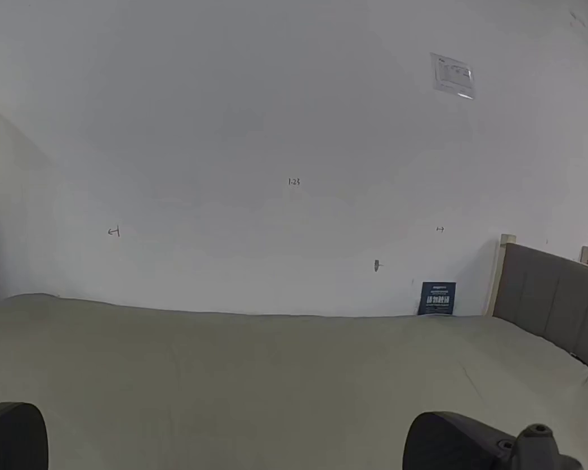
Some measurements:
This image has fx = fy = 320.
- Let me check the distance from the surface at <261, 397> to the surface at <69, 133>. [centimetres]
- 110.6 centimetres
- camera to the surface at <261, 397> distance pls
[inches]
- 23.6 inches
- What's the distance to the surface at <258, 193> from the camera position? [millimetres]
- 1097 millimetres
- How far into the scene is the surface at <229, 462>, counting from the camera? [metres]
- 0.405 metres
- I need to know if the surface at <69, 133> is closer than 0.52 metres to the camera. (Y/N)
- N
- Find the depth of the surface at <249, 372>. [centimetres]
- 69.2 centimetres
